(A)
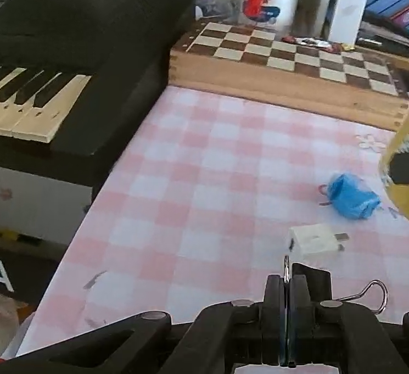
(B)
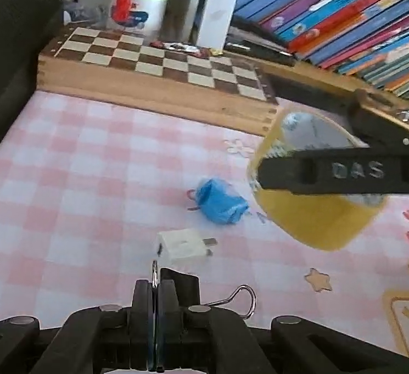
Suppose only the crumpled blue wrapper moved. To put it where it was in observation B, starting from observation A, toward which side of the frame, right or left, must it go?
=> left
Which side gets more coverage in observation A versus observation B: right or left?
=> left
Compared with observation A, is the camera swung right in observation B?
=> yes
